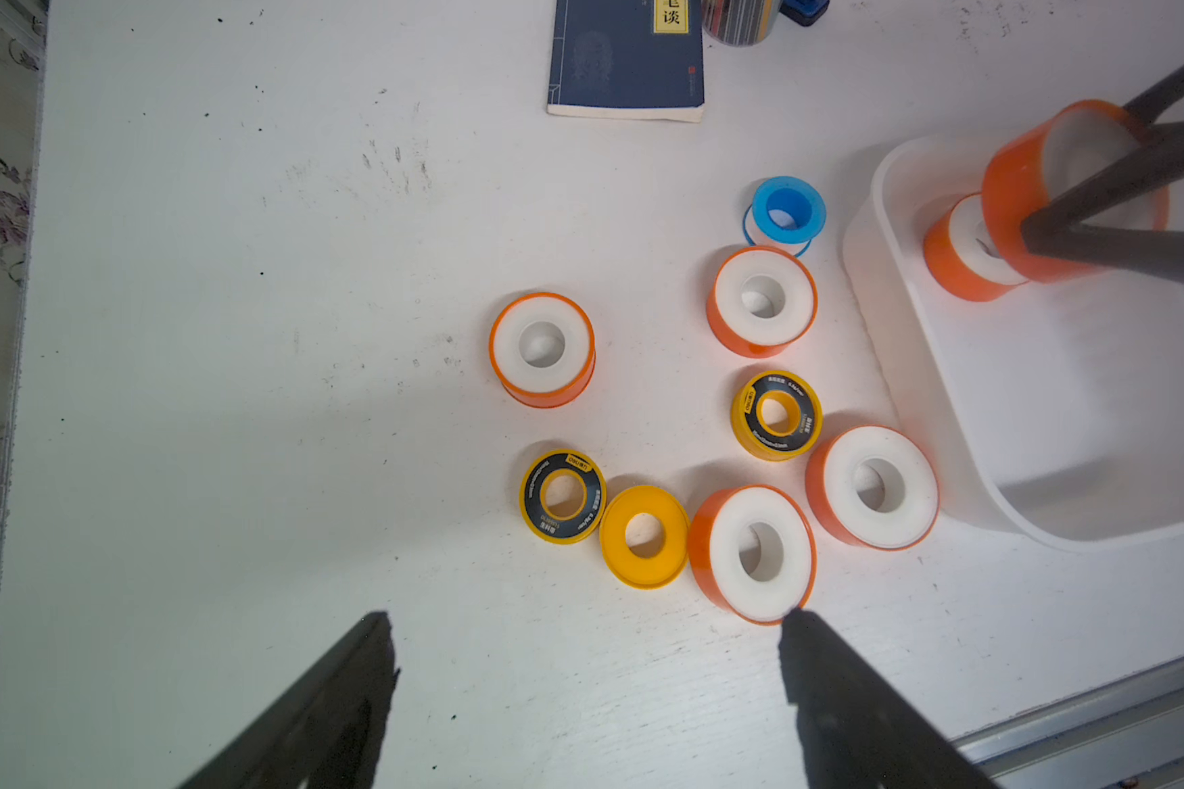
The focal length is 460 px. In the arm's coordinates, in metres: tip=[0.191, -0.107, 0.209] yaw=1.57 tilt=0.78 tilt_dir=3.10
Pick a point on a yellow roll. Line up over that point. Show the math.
Yellow roll: at (644, 536)
Where the gripper would land: (592, 567)
Offset right in the picture ~ 0.033 m
Offset up in the picture ~ 0.017 m
Picture right, in the arm's axes = (cos(yaw), sin(yaw)) = (cos(1.57), sin(1.57)) = (0.001, 1.000)
Picture up, in the arm's axes = (-sin(yaw), cos(yaw)) = (-1.000, 0.001)
Move = offset right * picture right + offset up * picture up = 0.033 * (0.001, 1.000) + 0.017 * (-1.000, 0.001) = (-0.017, 0.033) m
New position = tip + move = (0.191, -0.107) + (-0.017, 0.033) = (0.174, -0.074) m
Distance to move = sqrt((-0.017)**2 + 0.033**2) = 0.037 m
Lined up already (within 0.02 m)? 0.037 >= 0.02, so no
